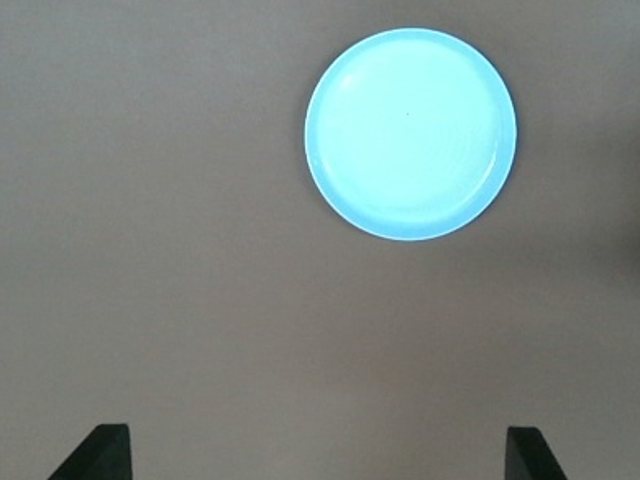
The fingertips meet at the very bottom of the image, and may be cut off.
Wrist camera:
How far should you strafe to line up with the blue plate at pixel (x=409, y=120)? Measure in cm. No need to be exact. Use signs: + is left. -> -6
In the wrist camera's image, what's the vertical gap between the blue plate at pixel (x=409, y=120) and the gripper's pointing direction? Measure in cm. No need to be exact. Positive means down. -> -12
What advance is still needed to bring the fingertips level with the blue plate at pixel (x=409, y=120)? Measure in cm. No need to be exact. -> 42
